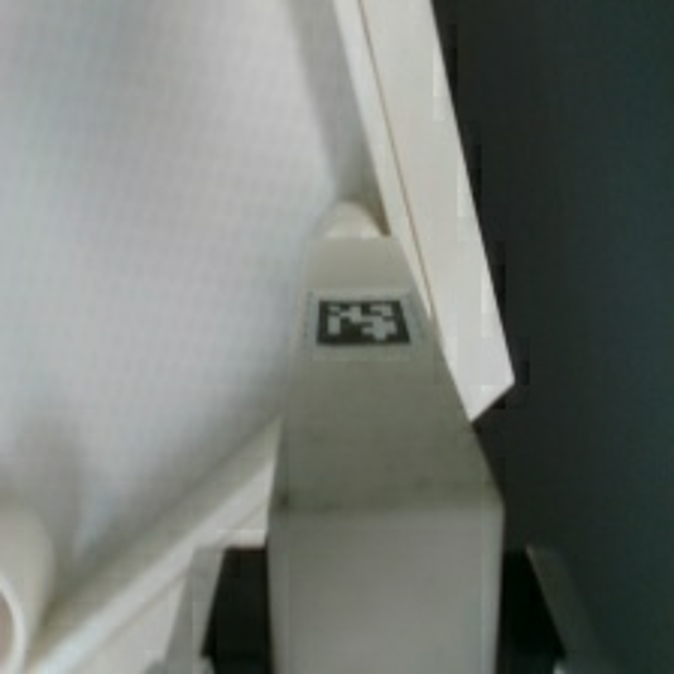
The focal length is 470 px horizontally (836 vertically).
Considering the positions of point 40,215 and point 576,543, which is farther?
point 576,543

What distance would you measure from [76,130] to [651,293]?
239 millimetres

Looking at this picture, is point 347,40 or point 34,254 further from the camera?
point 34,254

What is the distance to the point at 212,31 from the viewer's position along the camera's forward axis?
0.18m

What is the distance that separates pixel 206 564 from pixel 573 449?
0.614 feet

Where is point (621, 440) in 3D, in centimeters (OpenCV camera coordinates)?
(12.7, 2.8, 21.8)

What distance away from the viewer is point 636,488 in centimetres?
22.2

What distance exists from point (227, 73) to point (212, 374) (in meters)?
0.07

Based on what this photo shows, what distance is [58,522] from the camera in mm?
207

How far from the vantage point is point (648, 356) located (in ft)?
0.69

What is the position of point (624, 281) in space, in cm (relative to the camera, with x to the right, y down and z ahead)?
(12.1, -1.2, 20.5)

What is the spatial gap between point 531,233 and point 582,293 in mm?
28

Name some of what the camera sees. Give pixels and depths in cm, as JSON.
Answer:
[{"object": "tagged leg", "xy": [377, 528], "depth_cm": 6.2}]

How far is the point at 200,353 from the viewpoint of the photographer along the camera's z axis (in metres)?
0.20

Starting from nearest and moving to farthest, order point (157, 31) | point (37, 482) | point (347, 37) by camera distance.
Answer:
point (347, 37) < point (157, 31) < point (37, 482)

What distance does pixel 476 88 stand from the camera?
0.19 metres

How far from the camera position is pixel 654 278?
20.5 centimetres

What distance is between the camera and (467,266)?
171 mm
